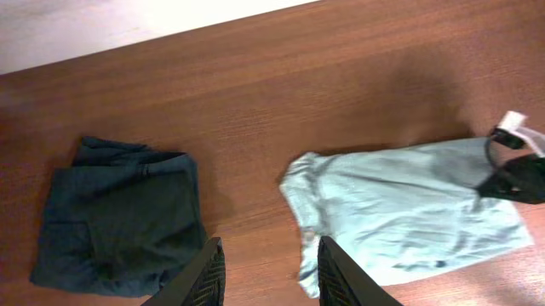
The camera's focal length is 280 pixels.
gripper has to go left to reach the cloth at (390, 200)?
No
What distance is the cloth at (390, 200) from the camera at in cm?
47.9
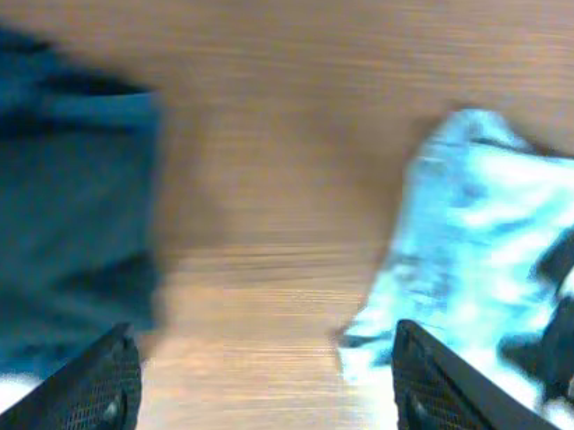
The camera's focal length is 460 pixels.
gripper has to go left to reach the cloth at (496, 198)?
No
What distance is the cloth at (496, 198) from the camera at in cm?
39.7
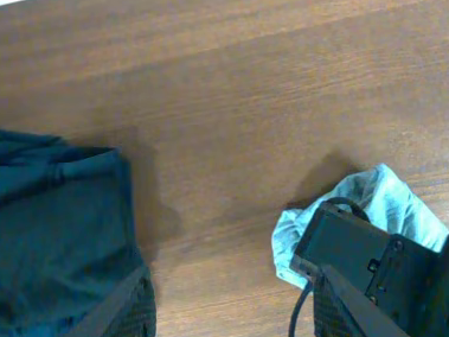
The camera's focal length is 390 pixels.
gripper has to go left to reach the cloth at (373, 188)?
No
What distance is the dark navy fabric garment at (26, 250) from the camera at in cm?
42.5
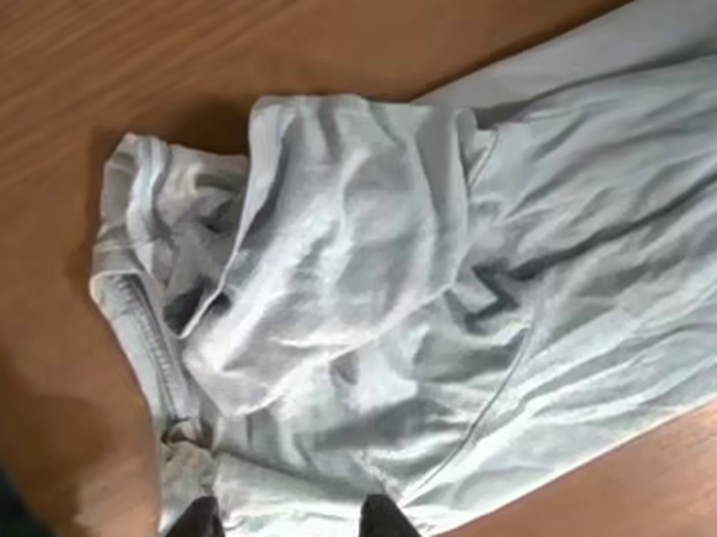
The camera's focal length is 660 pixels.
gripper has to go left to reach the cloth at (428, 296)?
No
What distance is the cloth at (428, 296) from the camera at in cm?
32.0
